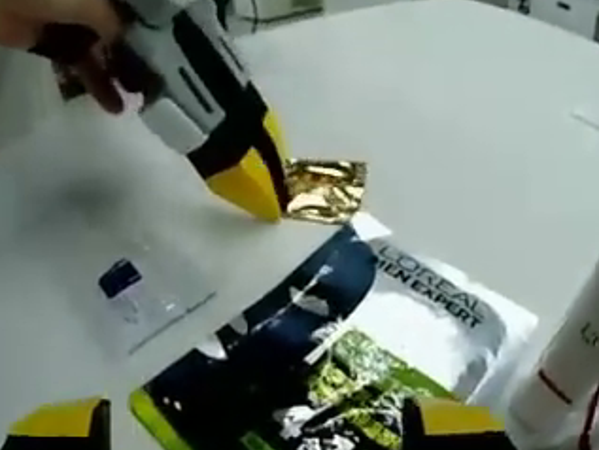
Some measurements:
Prompt: Please compute the straight-line distance between pixel (539, 8) and the green-black sachet at (312, 445). Measure in inches. No need to be exact.
Response: 94 in

Prompt: Which of the two, pixel (399, 70) or the green-black sachet at (312, 445), is further from the camera?
Response: Pixel (399, 70)

Prompt: Say the depth of pixel (259, 307). Measure in inches. No need to be exact.
Response: 7 in

